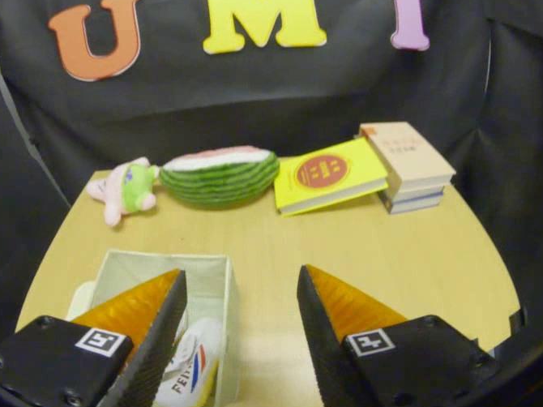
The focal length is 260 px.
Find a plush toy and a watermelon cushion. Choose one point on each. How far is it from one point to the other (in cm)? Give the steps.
Plush toy: pixel (126, 188), depth ≈ 54.1 cm
Watermelon cushion: pixel (220, 176), depth ≈ 57.1 cm
Gap in the image plane ≈ 21.1 cm
Depth gap = 57.1 - 54.1 = 3.0 cm
Total distance = sqrt(gap in the image plane^2 + depth gap^2) = sqrt(21.1^2 + 3.0^2) = 21.3 cm
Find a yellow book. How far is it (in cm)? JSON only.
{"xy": [329, 176], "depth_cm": 58.6}
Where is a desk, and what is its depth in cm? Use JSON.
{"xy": [406, 255], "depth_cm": 41.5}
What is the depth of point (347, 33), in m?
0.608
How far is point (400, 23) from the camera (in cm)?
56.3
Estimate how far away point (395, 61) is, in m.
0.649
